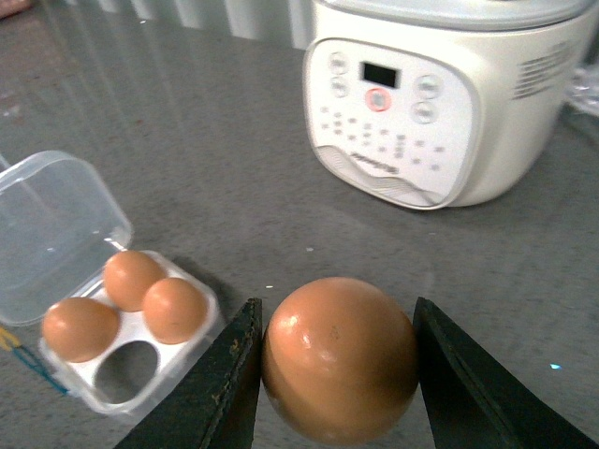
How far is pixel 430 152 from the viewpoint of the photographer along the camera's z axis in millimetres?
276

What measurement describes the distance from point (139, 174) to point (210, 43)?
40.1 cm

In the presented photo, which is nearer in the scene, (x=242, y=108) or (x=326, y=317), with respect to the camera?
(x=326, y=317)

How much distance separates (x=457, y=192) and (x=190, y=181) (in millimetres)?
285

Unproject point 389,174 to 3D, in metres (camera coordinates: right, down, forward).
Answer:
(0.076, -0.047, 0.316)

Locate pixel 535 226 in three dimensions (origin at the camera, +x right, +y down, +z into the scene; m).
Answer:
(0.205, -0.002, 0.321)

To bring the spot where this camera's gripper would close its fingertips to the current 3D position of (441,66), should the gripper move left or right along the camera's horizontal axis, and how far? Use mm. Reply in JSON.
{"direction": "right", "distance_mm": 80}

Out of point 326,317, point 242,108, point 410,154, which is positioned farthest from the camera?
point 242,108

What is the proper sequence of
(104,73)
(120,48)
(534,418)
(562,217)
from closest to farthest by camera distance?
(534,418) → (562,217) → (104,73) → (120,48)

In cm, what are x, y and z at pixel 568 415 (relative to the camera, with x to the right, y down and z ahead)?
(16.2, 11.3, 22.3)

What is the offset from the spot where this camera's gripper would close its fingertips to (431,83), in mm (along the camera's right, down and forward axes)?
(78, -117, 141)

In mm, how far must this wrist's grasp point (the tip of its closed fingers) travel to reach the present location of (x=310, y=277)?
216

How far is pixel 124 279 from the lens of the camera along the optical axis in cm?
26.6

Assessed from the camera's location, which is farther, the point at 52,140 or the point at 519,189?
the point at 52,140

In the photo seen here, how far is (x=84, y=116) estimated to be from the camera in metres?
0.577

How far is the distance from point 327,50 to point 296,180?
0.497 feet

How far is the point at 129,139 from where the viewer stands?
20.06 inches

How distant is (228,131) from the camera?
1.606 feet

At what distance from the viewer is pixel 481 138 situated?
0.254 metres

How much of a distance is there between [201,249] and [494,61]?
0.276 metres

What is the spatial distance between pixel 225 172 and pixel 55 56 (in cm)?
63.8

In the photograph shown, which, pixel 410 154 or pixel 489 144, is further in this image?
pixel 410 154

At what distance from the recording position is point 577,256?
11.66 inches

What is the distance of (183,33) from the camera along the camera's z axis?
0.785 meters

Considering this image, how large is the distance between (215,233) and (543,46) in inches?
11.52

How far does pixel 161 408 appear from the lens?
0.062 metres

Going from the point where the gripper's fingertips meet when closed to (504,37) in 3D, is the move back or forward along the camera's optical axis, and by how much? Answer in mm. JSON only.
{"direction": "forward", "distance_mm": 112}
